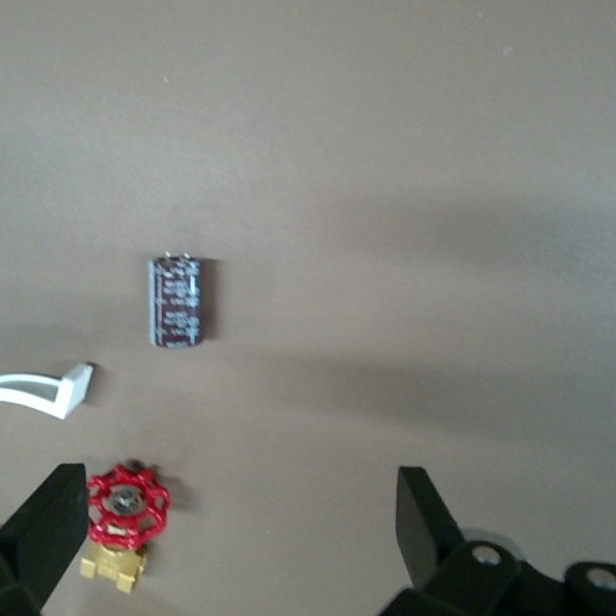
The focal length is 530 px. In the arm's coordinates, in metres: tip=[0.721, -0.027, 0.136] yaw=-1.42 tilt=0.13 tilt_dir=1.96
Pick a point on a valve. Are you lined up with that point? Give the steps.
Valve: at (129, 503)
Going straight down, the gripper lands at: (287, 375)
Gap right in the picture ≈ -0.087 m
Gap up in the picture ≈ -0.068 m
Picture right, in the arm's axes = (cos(yaw), sin(yaw)) = (cos(-1.42), sin(-1.42)) = (0.150, -0.989)
Picture up, in the arm's axes = (-sin(yaw), cos(yaw)) = (0.989, 0.150)
Move = gap right × picture right + gap up × picture up = -0.087 × (0.150, -0.989) + (-0.068) × (0.989, 0.150) = (-0.080, 0.076) m
Goal = tip + move = (0.721, -0.027) + (-0.080, 0.076) = (0.641, 0.049) m
Distance to move = √((-0.080)² + 0.076²) = 0.110 m
Lined up (within 0.02 m)? 0.110 ≥ 0.02, so no
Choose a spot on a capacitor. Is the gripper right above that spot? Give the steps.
Capacitor: at (176, 275)
Going straight down, the gripper lands at: (287, 375)
Gap right in the picture ≈ -0.053 m
Gap up in the picture ≈ 0.061 m
Picture right, in the arm's axes = (cos(yaw), sin(yaw)) = (cos(-1.42), sin(-1.42)) = (0.150, -0.989)
Picture up, in the arm's axes = (-sin(yaw), cos(yaw)) = (0.989, 0.150)
Move = gap right × picture right + gap up × picture up = -0.053 × (0.150, -0.989) + 0.061 × (0.989, 0.150) = (0.052, 0.062) m
Goal = tip + move = (0.721, -0.027) + (0.052, 0.062) = (0.773, 0.035) m
Distance to move = √(0.052² + 0.062²) = 0.081 m
Lined up (within 0.02 m)? 0.081 ≥ 0.02, so no
